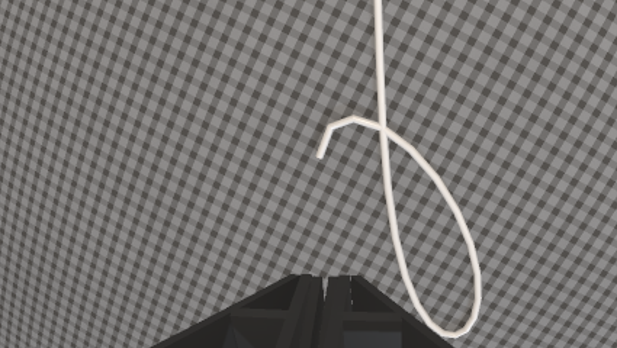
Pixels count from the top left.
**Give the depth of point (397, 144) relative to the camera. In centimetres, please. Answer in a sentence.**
By my estimate, point (397, 144) is 29.1 centimeters from the camera.

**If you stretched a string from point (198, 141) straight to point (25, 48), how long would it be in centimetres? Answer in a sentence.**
The vector from point (198, 141) to point (25, 48) has a length of 13.0 centimeters.

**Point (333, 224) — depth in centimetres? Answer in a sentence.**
The distance from the camera to point (333, 224) is 31.1 centimeters.

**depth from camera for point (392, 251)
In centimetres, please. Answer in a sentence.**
From the viewpoint of this photo, point (392, 251) is 30.9 centimeters away.

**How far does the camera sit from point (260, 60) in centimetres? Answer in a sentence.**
The camera sees point (260, 60) at a depth of 29.2 centimeters.

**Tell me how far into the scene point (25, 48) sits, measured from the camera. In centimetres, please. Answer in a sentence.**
Point (25, 48) has a depth from the camera of 31.8 centimeters.

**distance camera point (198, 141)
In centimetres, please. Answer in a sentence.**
Point (198, 141) is at a depth of 31.2 centimeters.

